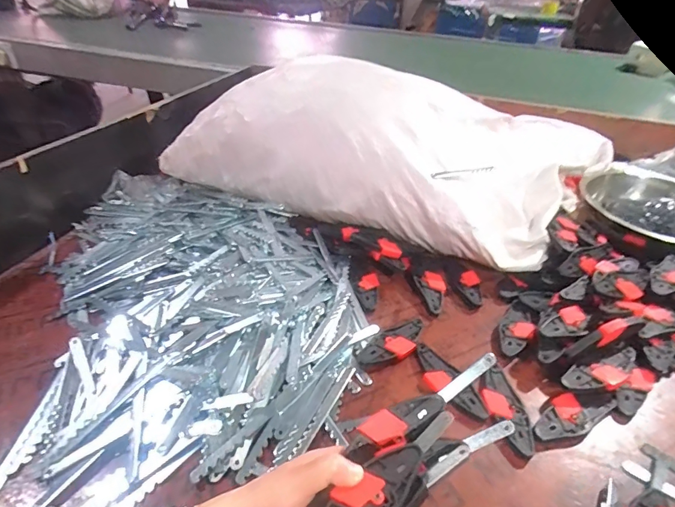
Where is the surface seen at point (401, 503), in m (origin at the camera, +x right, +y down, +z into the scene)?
(0.050, 0.197, 0.325)

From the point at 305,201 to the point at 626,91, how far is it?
4.629 ft

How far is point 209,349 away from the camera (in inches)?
20.12

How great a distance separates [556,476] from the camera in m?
0.450

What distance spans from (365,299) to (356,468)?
327 millimetres

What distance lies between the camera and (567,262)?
0.664 m

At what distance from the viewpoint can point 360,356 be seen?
555 mm

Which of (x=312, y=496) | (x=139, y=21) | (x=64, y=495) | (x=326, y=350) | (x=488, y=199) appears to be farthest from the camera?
(x=139, y=21)

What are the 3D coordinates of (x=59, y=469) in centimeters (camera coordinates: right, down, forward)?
(-28.0, 21.8, 41.7)

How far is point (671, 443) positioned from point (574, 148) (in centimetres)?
51.3

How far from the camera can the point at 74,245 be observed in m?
0.713

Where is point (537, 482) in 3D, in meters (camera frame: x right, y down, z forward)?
(0.215, 0.246, 0.444)

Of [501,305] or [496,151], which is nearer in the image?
[501,305]

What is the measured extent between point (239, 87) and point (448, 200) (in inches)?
18.12

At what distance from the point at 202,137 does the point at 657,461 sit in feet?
2.659

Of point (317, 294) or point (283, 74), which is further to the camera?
point (283, 74)

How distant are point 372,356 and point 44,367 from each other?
0.414 meters

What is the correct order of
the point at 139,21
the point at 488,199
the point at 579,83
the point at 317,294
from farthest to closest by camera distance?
the point at 139,21 > the point at 579,83 > the point at 488,199 > the point at 317,294

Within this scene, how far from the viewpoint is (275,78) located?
767 millimetres

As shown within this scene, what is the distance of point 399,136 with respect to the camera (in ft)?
2.425

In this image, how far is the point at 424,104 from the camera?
778 mm

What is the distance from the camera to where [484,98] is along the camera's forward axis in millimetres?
1088

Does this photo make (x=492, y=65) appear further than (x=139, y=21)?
No
